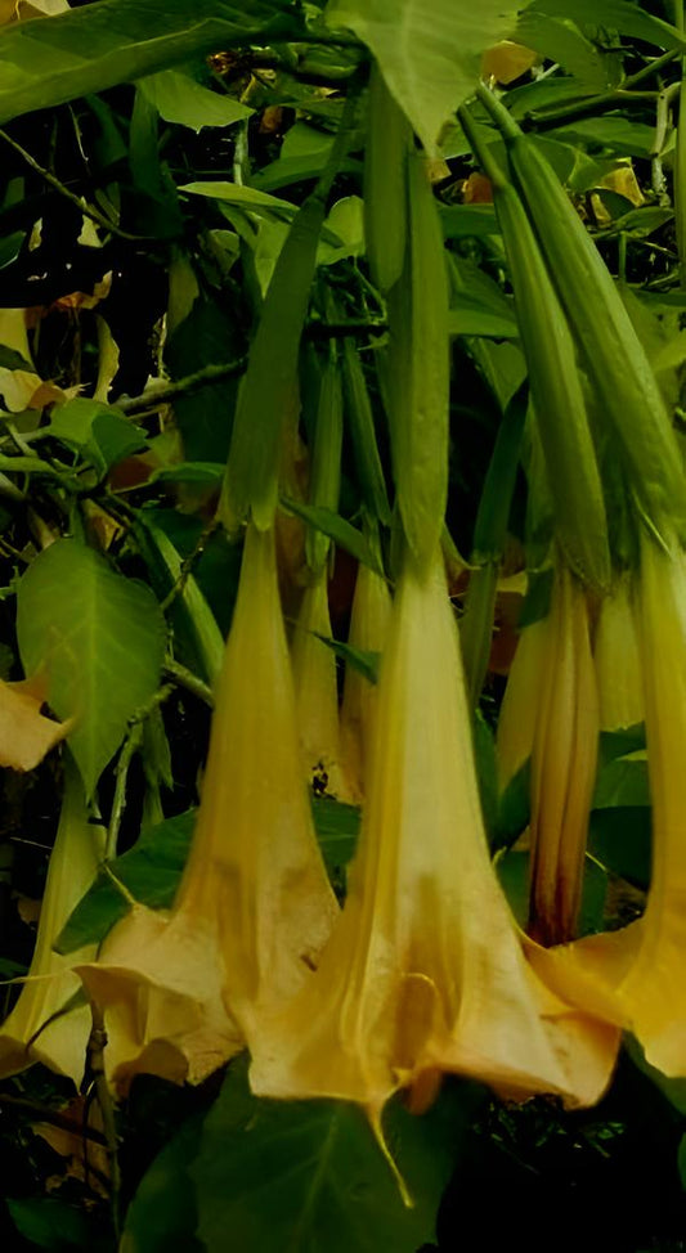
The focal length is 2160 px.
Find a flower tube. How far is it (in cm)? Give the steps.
Location: (424, 919)
Opposite edges: (408, 564), (424, 1104)
Apparent span = √((424 − 408)² + (1104 − 564)²) = 540 px
True span ≈ 14.3 cm
Distance = focal length × true span / apparent span = 2160 × 14.3 / 540 = 57.2 cm
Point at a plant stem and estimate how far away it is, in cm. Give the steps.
Location: (180, 387)
Opposite edges: (120, 411), (246, 362)
Apparent span = √((246 − 120)² + (411 − 362)²) = 135 px
True span ≈ 5.8 cm
Distance = focal length × true span / apparent span = 2160 × 5.8 / 135 = 92.8 cm
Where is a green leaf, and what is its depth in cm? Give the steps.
Location: (167, 868)
Opposite edges: (64, 925), (358, 812)
Apparent span = √((358 − 64)² + (925 − 812)²) = 315 px
True span ≈ 10.3 cm
Distance = focal length × true span / apparent span = 2160 × 10.3 / 315 = 70.6 cm
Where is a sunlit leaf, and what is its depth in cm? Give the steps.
Location: (89, 647)
Opposite edges: (66, 539), (92, 791)
Apparent span = √((92 − 66)² + (791 − 539)²) = 253 px
True span ≈ 9.1 cm
Distance = focal length × true span / apparent span = 2160 × 9.1 / 253 = 77.7 cm
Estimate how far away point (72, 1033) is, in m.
0.820
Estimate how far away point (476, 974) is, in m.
0.565
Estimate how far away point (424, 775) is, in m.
0.592
